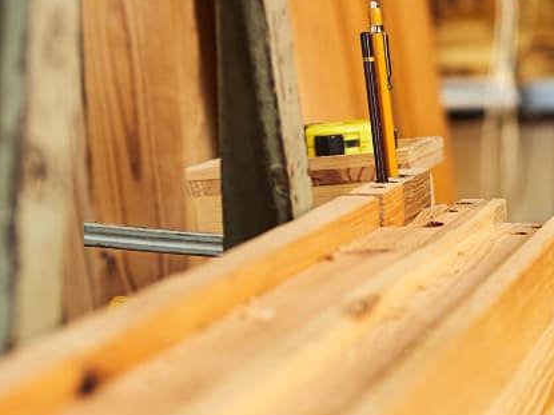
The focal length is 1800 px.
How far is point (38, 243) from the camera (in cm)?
100.4
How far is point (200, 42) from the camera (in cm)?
199.1
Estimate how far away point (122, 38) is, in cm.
195.7
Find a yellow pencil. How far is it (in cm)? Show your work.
Pixel: (383, 86)
Opposite edges: (374, 0), (394, 176)
Apparent size = √((394 - 374)² + (176 - 0)²) = 177 px
Real size ≈ 13.4 cm
Distance from the camera = focal length · real size / apparent size = 1800 · 13.4 / 177 = 136.3 cm
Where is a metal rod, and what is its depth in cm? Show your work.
Pixel: (152, 239)
Opposite edges: (82, 234), (223, 246)
Apparent size = √((223 - 82)² + (246 - 234)²) = 142 px
Real size ≈ 10.4 cm
Distance from the camera = focal length · real size / apparent size = 1800 · 10.4 / 142 = 131.8 cm
